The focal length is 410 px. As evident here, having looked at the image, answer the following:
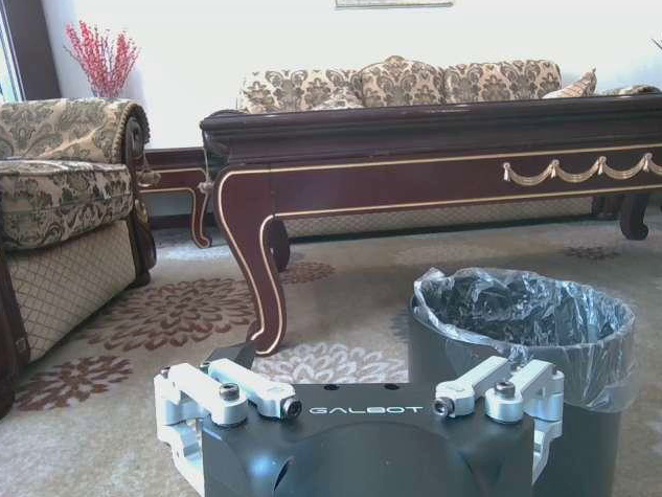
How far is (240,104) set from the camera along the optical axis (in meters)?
2.444

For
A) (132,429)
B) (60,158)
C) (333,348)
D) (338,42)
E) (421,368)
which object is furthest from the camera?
(338,42)

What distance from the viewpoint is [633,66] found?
116.34 inches

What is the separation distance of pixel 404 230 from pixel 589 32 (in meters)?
2.136

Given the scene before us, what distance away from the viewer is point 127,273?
53.71 inches

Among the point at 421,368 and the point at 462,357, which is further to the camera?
the point at 421,368

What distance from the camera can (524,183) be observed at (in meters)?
0.901

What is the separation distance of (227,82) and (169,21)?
0.494m

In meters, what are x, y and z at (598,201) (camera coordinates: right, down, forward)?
(1.408, -0.247, 2.157)

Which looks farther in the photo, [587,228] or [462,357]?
[587,228]

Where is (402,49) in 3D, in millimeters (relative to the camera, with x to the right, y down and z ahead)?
(481, -1343, 2796)

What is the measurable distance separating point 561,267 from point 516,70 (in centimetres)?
170.0

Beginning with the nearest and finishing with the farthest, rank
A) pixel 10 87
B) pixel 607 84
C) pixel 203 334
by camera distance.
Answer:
pixel 203 334, pixel 10 87, pixel 607 84

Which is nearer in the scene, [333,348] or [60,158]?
[333,348]

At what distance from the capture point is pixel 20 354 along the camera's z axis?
31.38 inches

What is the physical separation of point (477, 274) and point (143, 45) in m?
2.840

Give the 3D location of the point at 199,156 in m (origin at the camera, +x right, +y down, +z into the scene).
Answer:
(-0.637, -0.445, 2.002)

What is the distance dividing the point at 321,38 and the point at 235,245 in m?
2.320

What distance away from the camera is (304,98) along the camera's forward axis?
2479mm

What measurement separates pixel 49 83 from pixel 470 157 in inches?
107.17

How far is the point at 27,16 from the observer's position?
2.359 metres

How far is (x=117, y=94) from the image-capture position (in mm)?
2495

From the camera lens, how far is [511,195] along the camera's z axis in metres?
0.905
